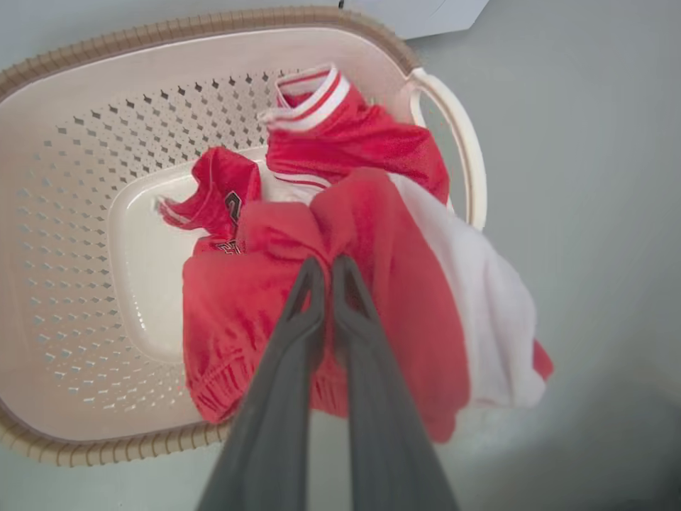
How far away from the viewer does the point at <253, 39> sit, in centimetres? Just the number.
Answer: 22.3
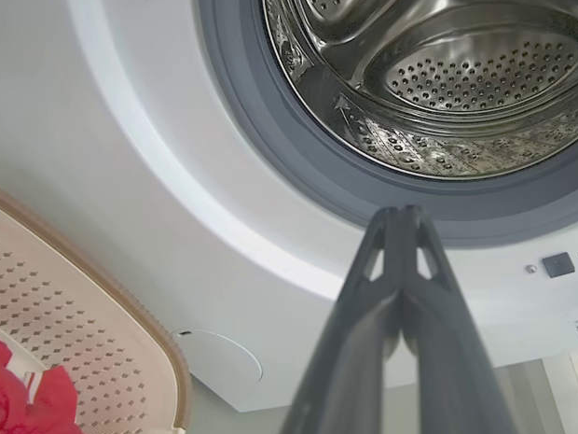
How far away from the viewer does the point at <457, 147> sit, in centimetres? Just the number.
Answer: 67.9
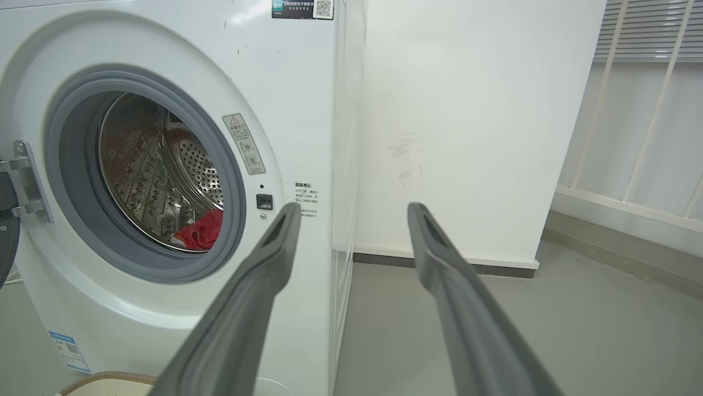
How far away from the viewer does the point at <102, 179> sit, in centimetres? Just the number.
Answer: 50.8
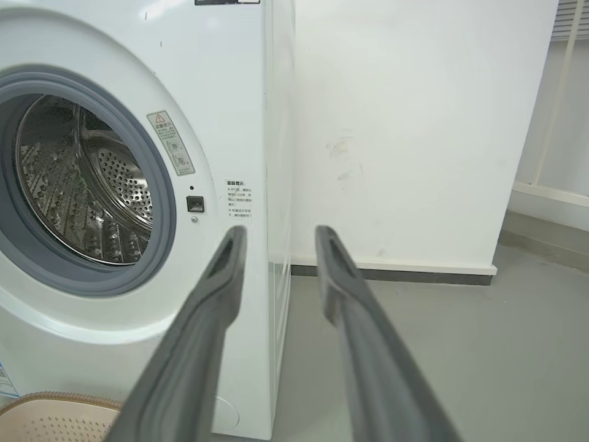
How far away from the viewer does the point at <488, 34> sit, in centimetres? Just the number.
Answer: 80.4
